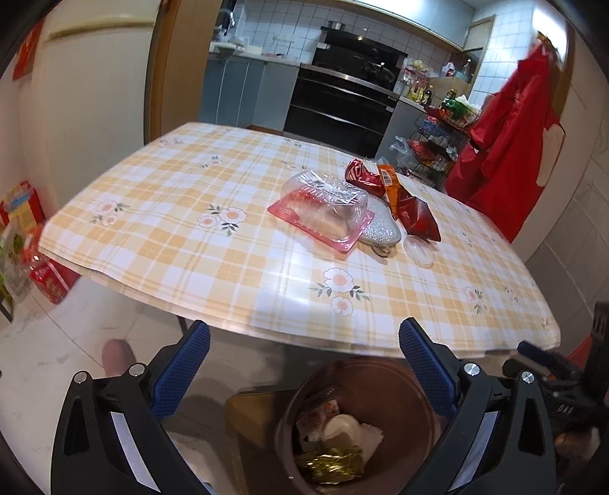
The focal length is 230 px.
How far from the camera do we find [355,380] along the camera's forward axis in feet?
1.226

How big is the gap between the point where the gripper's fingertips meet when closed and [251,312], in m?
0.112

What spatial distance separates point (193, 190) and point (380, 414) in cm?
55.0

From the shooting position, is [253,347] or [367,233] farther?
[253,347]

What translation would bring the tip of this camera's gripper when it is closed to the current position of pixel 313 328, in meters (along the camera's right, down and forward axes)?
(0.010, 0.042, 0.101)

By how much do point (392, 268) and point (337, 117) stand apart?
6.563ft

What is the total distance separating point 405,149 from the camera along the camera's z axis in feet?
4.909

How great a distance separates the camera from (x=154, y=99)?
2.144ft

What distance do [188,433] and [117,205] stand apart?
1.935 ft

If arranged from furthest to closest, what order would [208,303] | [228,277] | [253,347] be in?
[253,347], [228,277], [208,303]

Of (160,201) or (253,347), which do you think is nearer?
(160,201)

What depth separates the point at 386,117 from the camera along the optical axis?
5.793 feet

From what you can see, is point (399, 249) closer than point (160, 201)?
No

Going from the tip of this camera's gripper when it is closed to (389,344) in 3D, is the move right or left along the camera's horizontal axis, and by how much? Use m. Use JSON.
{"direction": "right", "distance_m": 0.098}

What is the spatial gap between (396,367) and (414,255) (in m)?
0.193

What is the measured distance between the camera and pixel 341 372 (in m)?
0.329

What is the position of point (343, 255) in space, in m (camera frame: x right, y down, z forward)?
(0.056, 0.004, 0.323)

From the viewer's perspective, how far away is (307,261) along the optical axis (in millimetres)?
298

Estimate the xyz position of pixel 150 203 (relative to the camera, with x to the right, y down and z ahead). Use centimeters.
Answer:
(-23.2, -7.5, 29.6)

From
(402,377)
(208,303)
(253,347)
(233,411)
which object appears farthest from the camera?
(253,347)

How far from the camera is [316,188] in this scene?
334 millimetres

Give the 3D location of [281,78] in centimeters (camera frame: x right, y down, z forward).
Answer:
(-19.5, -157.5, 167.5)

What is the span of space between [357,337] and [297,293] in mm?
83

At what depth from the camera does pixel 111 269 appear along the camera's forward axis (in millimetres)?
204

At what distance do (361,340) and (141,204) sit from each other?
0.356 meters

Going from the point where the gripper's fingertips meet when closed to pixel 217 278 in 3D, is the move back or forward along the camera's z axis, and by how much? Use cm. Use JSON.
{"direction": "forward", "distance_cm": 11.2}

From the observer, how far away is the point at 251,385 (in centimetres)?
60.3
